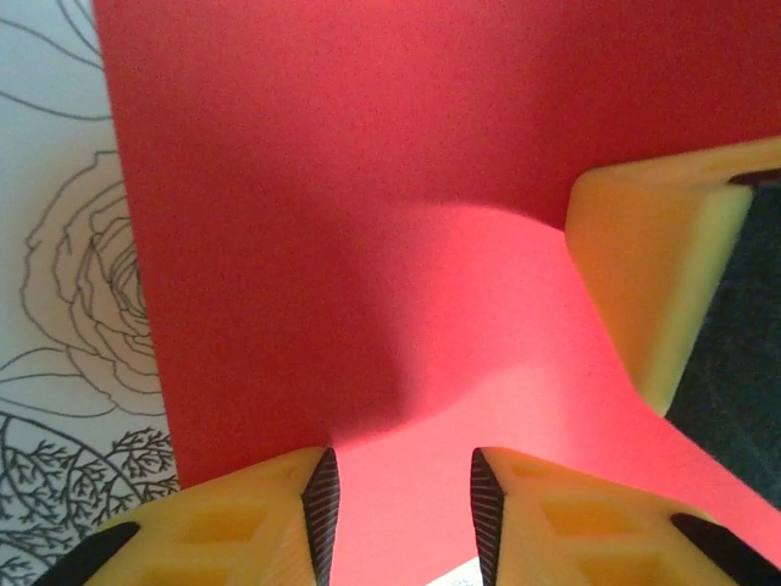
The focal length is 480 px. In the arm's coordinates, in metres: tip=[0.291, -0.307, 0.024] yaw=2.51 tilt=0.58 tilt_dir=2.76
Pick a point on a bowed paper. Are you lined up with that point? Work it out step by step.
Bowed paper: at (319, 197)
Spot straight below the gripper: (392, 456)
Gap right in the picture ≈ -0.012 m
Gap up in the picture ≈ 0.053 m
Picture right, in the arm's axes = (cos(yaw), sin(yaw)) = (cos(2.51), sin(2.51)) = (-0.807, 0.590)
Picture up, in the arm's axes = (-sin(yaw), cos(yaw)) = (-0.590, -0.807)
Move = gap right × picture right + gap up × picture up = -0.012 × (-0.807, 0.590) + 0.053 × (-0.590, -0.807) = (-0.022, -0.050) m
Goal = tip + move = (0.291, -0.307) + (-0.022, -0.050) = (0.269, -0.357) m
Length of the move = √((-0.022)² + (-0.050)²) = 0.055 m
Lined up (within 0.02 m)? 0.055 ≥ 0.02, so no
